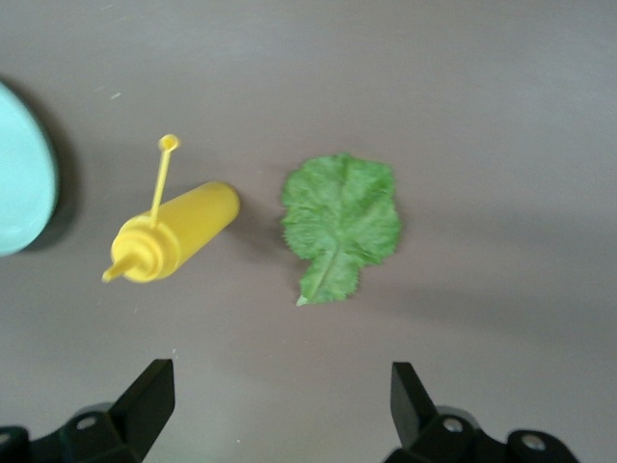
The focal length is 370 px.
Could you estimate how far the bottle is from the gripper's fingertips in each direction? Please give signed x, y, z in centimetres, where the axes are x forward, y left, z up. -> 8.4, 9.1, 5.5
What is the camera-relative position of the leaf, in centimetres, with the axes x forward, y left, z up? -> 36.6, -3.0, 1.0
